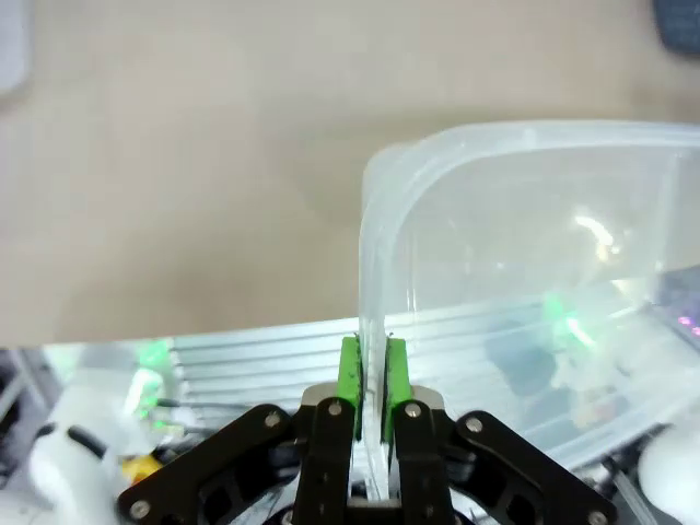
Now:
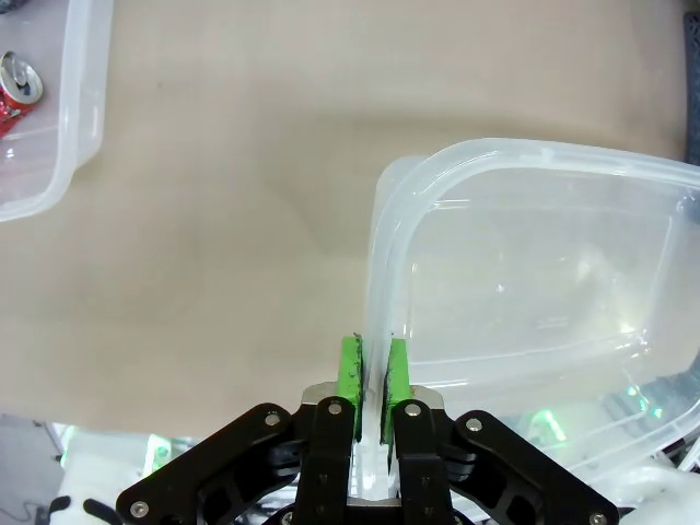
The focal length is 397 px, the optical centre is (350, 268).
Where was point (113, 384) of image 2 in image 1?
[66, 290]
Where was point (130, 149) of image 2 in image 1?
[52, 64]
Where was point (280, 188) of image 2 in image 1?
[170, 59]
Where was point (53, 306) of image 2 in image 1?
[11, 222]
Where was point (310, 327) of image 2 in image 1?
[224, 193]
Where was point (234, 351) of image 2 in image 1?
[159, 232]
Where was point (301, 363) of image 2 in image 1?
[225, 236]
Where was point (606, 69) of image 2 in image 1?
out of view
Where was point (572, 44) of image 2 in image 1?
out of view
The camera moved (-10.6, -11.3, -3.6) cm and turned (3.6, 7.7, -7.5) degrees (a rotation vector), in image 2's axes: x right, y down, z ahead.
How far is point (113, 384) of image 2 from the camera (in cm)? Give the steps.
Same point in image 1: (66, 290)
Lens distortion: too large to triangulate
Depth ≈ 33.1 cm
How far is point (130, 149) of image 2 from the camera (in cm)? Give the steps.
Same point in image 1: (52, 64)
Lens distortion: too large to triangulate
Depth ≈ 26.0 cm
